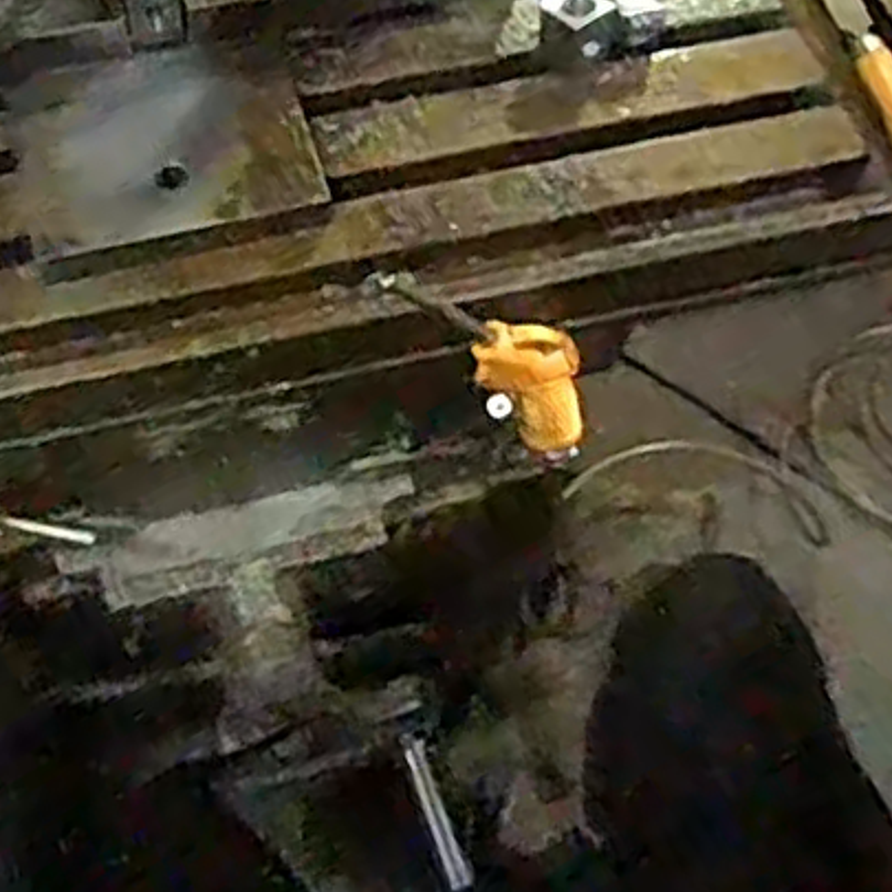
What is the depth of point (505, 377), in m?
0.558
